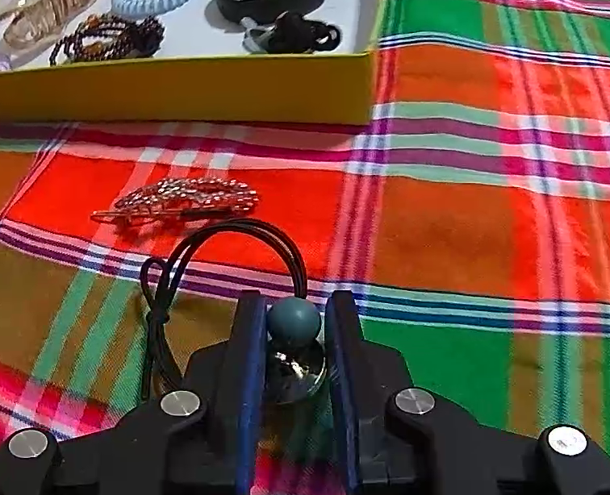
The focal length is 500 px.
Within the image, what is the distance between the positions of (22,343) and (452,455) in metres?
0.138

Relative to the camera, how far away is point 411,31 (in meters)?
0.220

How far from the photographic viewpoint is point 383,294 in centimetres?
14.4

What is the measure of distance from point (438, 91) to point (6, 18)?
0.237m

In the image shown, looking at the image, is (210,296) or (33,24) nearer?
(210,296)

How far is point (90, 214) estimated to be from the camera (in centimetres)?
17.5

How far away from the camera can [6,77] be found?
0.187 m

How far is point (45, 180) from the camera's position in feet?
0.615

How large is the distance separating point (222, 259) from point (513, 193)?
0.099m

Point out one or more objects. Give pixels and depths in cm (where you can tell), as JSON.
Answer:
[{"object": "black hair tie", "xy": [295, 323]}, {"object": "yellow-green tray", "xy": [150, 101], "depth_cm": 19.1}, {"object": "red beaded hair clip", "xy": [178, 200], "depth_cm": 16.8}]

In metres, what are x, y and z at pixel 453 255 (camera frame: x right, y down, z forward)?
(0.045, 0.003, 0.148)

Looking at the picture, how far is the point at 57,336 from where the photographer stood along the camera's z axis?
14.7 centimetres

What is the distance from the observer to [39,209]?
7.05 inches

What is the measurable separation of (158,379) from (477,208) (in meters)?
0.113

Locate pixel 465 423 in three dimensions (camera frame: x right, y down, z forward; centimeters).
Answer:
(2.7, 3.0, 7.7)

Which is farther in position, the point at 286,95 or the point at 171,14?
the point at 171,14

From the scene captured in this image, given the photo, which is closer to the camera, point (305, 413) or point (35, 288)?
point (305, 413)

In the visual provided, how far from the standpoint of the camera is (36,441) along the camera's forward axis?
0.069 m
